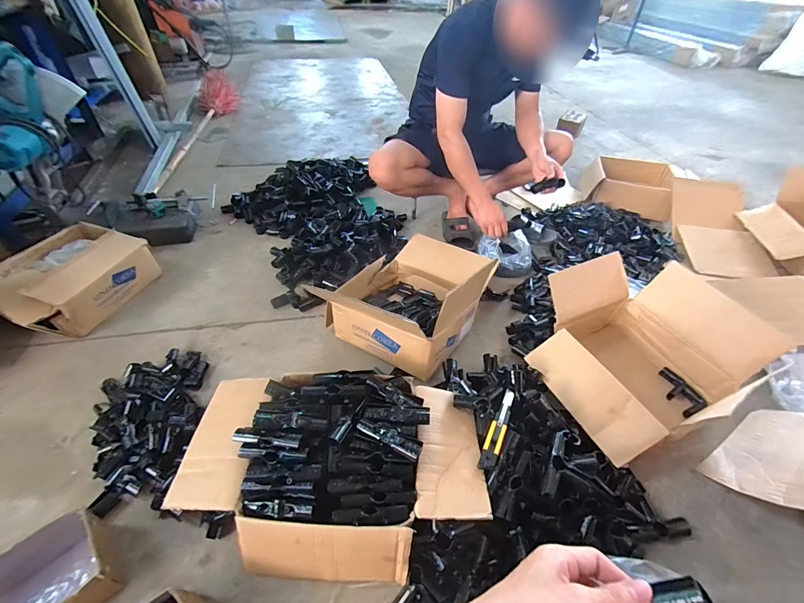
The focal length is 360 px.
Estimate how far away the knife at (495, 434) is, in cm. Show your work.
Opposite edges: (508, 389), (485, 470)
Real size across the line of sight: about 17.6 cm
Apparent size = sqrt((508 - 485)^2 + (470 - 389)^2) = 84 px
Distance from the camera = focal length * real size / apparent size = 360 * 17.6 / 84 = 75.4 cm
